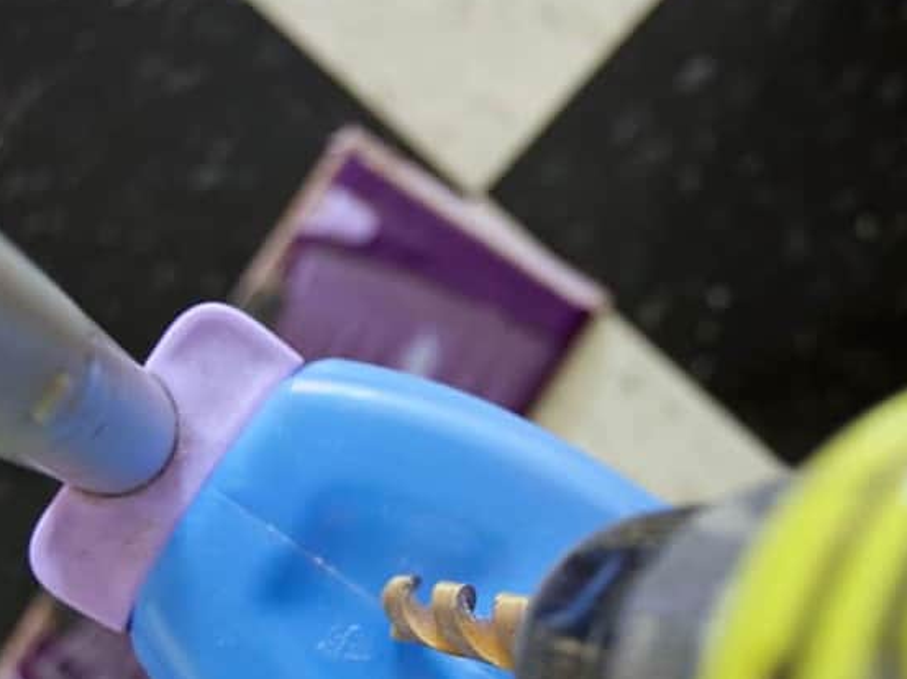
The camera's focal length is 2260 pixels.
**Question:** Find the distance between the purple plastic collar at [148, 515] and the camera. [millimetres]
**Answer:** 537 millimetres

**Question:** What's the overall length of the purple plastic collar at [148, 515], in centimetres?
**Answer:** 8.1 centimetres

